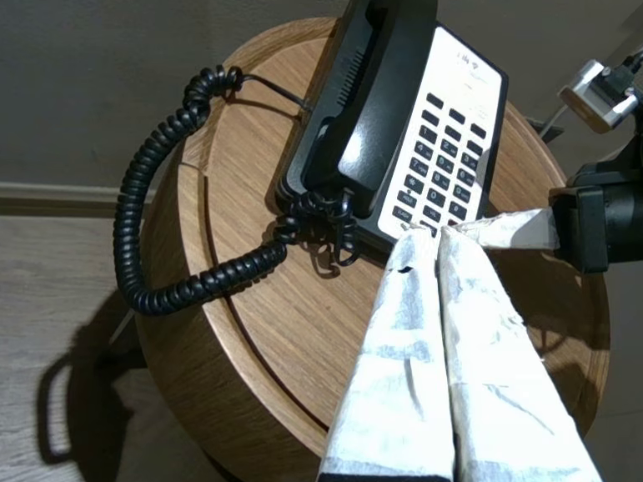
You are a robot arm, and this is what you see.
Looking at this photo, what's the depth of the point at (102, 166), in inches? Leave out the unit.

32.2

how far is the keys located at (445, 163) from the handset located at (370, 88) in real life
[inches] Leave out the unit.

3.3

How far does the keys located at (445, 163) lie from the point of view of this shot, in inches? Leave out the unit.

16.1

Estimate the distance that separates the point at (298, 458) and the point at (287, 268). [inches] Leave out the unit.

4.7

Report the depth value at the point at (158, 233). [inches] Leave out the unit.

14.2

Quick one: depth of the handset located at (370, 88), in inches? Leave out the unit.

14.6

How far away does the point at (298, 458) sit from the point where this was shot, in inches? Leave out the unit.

12.7

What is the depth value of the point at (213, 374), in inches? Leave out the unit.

13.0

